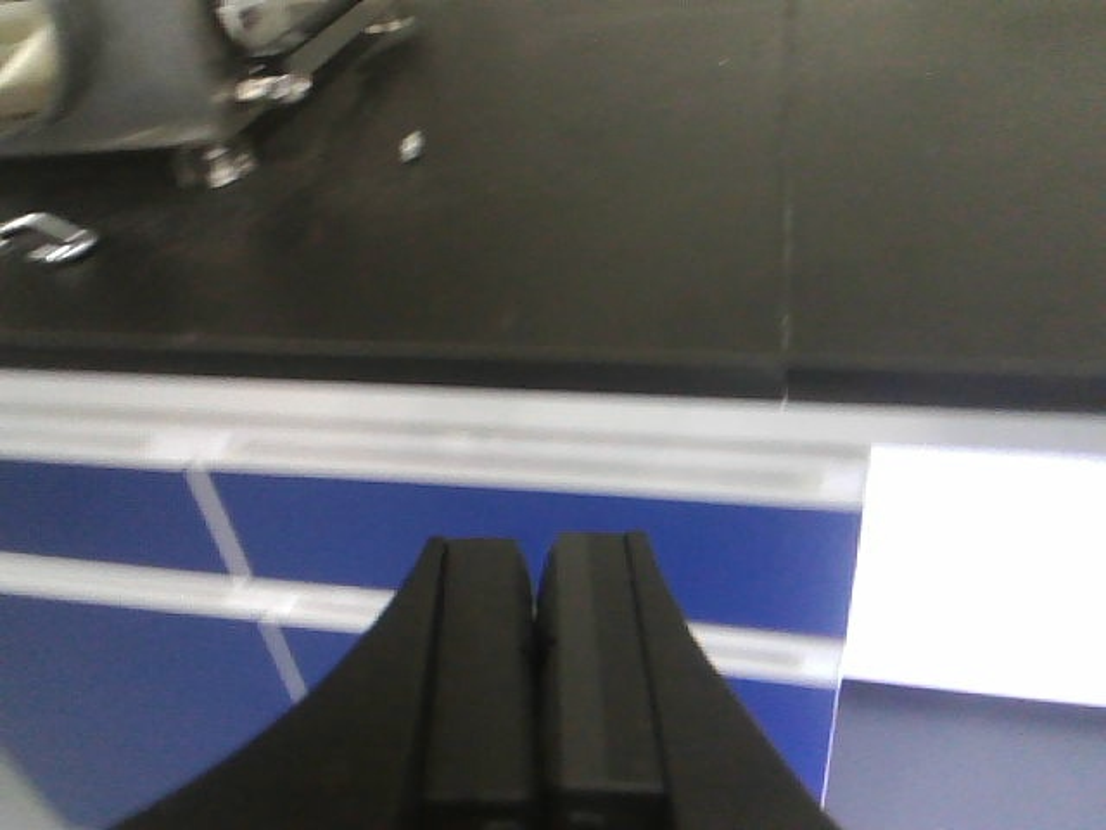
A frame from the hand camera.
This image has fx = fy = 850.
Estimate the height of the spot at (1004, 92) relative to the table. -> about 0 mm
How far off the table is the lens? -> about 220 mm
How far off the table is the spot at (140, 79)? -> about 78 mm
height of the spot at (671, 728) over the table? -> about 147 mm
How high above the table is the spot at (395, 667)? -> about 148 mm
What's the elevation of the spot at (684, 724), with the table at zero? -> about 147 mm
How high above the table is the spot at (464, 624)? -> about 142 mm
